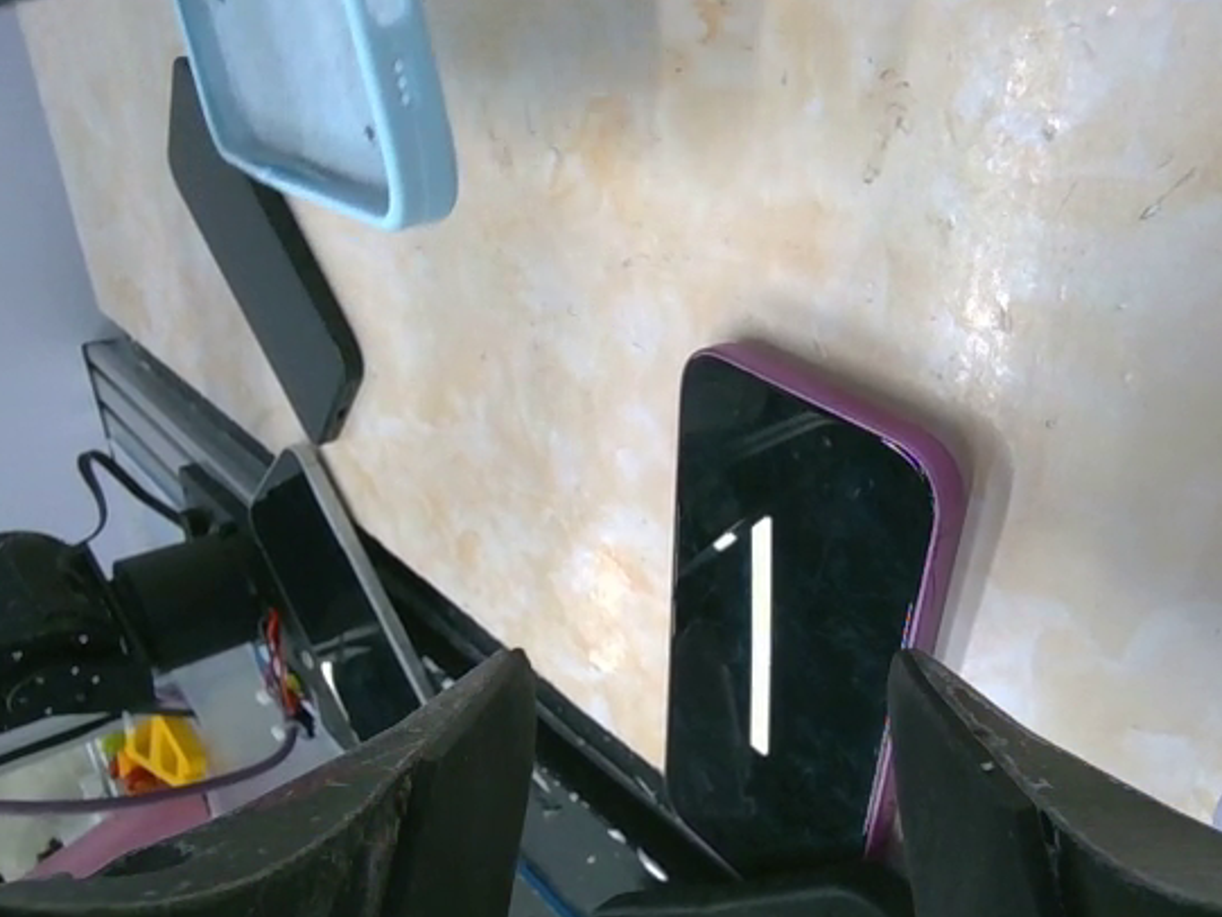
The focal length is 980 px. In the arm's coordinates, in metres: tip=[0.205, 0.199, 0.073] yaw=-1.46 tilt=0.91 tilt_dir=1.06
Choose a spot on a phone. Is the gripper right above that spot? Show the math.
Phone: at (821, 482)
Going straight down, the gripper lands at: (923, 567)
Offset right in the picture ~ -0.026 m
Offset up in the picture ~ 0.011 m
Picture right, in the arm's axes = (cos(yaw), sin(yaw)) = (cos(-1.46), sin(-1.46)) = (0.111, -0.994)
Picture up, in the arm's axes = (-sin(yaw), cos(yaw)) = (0.994, 0.111)
Move = offset right * picture right + offset up * picture up = -0.026 * (0.111, -0.994) + 0.011 * (0.994, 0.111) = (0.008, 0.027) m
New position = tip + move = (0.205, 0.199) + (0.008, 0.027) = (0.213, 0.226) m
Length of the move = sqrt(0.008**2 + 0.027**2) = 0.028 m
Lined up (within 0.02 m)? 0.028 >= 0.02, so no
